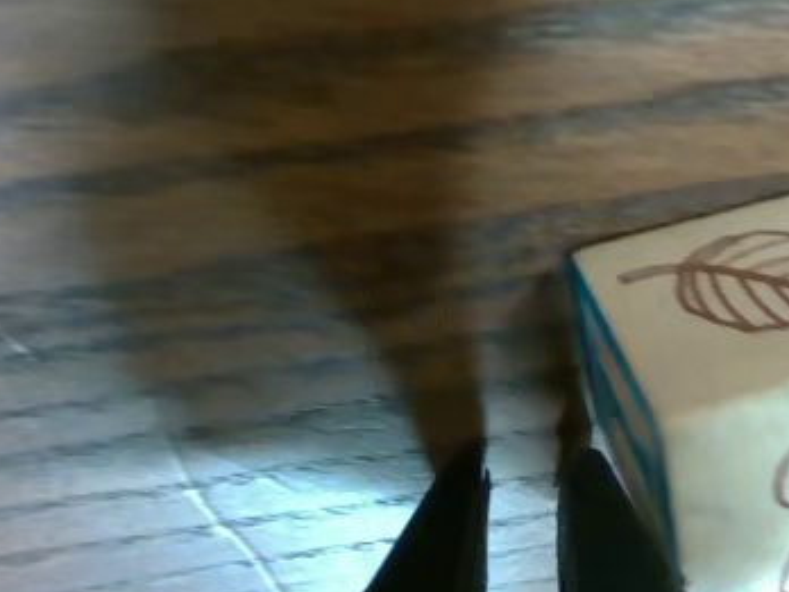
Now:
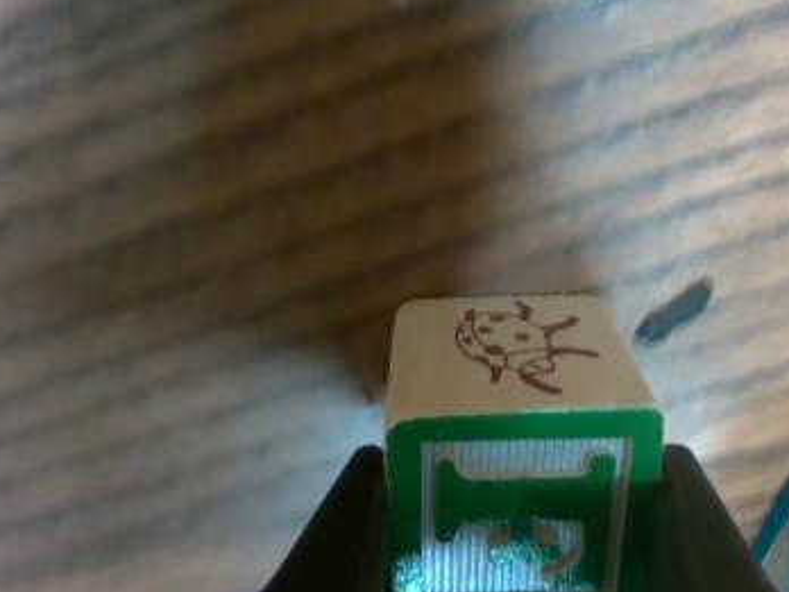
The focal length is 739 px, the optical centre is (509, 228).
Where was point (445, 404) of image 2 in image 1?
moved
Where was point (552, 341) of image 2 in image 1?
moved
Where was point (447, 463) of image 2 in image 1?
moved
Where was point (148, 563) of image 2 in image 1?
out of view
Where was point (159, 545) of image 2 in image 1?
out of view
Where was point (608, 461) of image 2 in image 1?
moved
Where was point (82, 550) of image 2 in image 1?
out of view
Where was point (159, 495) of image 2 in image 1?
out of view
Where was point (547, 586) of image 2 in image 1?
out of view
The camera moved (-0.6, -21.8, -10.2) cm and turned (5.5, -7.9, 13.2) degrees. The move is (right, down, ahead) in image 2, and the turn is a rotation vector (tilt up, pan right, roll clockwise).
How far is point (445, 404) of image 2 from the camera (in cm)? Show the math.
Match in image 1: it moved, so can't triangulate
Depth ≈ 7.7 cm
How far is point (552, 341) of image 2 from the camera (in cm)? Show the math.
Match in image 1: it moved, so can't triangulate
Depth ≈ 9.2 cm
